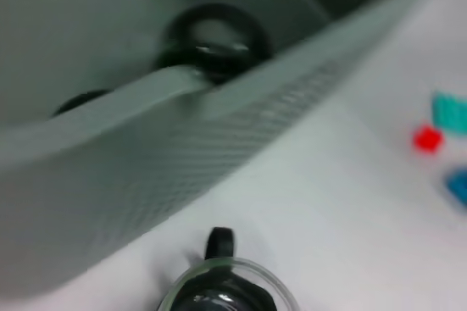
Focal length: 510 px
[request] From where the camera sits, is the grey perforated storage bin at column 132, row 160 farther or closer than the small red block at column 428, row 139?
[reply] closer
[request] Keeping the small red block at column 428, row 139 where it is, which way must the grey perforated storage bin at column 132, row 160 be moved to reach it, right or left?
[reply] right
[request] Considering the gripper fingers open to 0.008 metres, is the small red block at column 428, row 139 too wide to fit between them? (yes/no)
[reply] Yes.
